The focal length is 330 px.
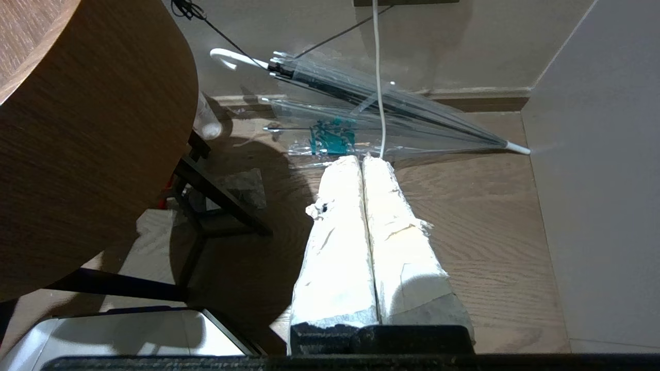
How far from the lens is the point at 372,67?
700mm

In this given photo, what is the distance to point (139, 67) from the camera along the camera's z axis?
0.266m

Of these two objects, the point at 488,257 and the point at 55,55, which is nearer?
the point at 55,55

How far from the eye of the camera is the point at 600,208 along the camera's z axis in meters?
0.533

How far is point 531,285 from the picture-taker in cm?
66.6

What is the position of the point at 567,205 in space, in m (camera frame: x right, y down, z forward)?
(0.442, 0.032, 0.622)

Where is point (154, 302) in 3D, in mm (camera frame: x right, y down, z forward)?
(-344, 223, 645)

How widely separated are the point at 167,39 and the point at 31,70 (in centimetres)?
13.6

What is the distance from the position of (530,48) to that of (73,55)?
0.729m

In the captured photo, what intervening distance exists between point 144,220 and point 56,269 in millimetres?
554

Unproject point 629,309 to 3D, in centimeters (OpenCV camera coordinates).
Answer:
(42.8, 17.5, 47.8)

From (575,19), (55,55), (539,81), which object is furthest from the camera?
(539,81)

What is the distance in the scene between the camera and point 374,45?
25.26 inches

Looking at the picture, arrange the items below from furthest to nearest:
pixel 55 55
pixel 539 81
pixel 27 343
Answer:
pixel 539 81
pixel 27 343
pixel 55 55

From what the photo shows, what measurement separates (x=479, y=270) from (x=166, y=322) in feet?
1.898

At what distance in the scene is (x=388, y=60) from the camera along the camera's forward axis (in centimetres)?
68.7

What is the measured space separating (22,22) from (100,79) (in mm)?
51

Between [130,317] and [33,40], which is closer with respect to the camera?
[33,40]

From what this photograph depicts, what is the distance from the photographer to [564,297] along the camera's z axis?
2.088ft

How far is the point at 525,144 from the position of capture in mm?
782

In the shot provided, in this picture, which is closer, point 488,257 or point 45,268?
point 45,268

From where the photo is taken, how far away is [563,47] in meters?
0.633

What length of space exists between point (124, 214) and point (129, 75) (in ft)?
0.406
